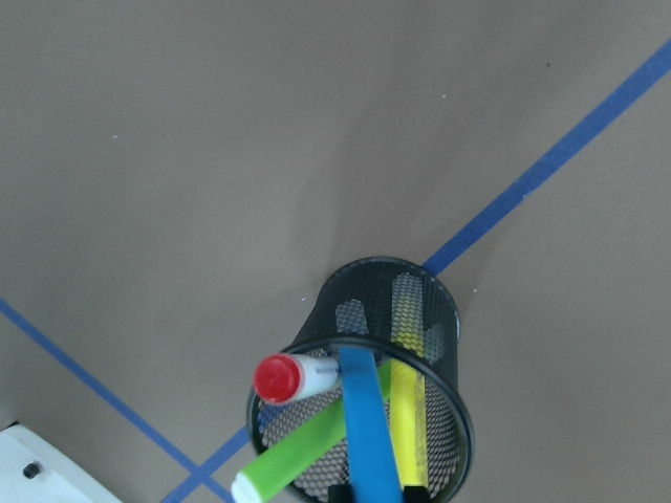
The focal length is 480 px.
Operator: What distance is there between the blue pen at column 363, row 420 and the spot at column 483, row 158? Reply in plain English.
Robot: Straight line: 141 mm.
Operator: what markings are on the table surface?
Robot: there are straight blue lines running diagonally across it, and some of them cross.
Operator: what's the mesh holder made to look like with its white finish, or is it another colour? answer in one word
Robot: black
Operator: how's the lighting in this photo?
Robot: dim and soft
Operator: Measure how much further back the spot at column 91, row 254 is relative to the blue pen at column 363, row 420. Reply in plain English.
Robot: Around 145 mm deeper.
